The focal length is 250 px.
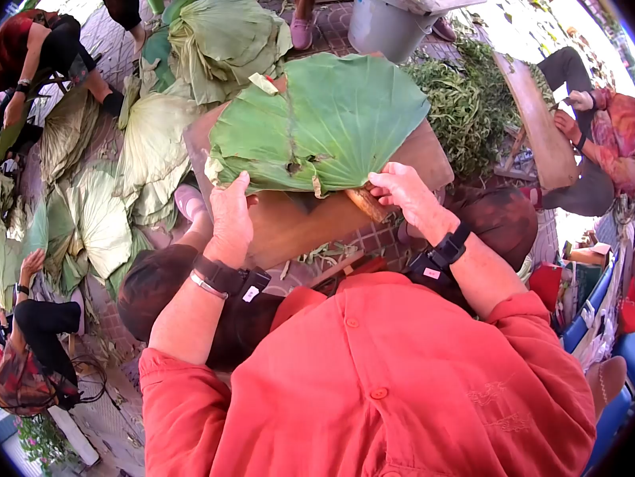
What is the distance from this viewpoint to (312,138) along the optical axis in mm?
400

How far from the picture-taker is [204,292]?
279 millimetres

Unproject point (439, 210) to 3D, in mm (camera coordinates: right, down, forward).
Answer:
(166, -36, 301)

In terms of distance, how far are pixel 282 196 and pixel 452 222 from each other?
28.5 cm

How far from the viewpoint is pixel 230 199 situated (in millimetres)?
313

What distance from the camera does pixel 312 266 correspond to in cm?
71.8

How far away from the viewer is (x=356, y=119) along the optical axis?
40.4 centimetres

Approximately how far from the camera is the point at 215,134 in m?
0.401

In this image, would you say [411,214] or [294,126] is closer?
[411,214]

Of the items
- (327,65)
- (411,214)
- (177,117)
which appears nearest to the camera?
(411,214)

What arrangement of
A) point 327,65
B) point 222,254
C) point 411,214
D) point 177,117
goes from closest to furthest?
point 222,254 → point 411,214 → point 327,65 → point 177,117

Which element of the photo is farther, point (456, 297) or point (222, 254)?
point (456, 297)

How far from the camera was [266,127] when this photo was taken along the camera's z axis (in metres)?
0.403

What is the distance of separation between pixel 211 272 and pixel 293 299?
16.3 cm

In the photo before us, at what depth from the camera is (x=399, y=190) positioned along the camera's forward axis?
0.327 metres

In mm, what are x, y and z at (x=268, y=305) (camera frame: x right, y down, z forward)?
(-87, 120, 422)

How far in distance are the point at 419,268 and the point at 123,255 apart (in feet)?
2.793

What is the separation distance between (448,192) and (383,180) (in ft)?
1.651

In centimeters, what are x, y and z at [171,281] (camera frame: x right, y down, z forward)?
(-21.9, 6.7, 31.8)

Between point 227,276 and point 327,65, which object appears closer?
point 227,276

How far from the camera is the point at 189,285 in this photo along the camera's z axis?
0.278 meters

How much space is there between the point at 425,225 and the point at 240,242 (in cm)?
25.5

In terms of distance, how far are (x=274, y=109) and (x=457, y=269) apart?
0.408m
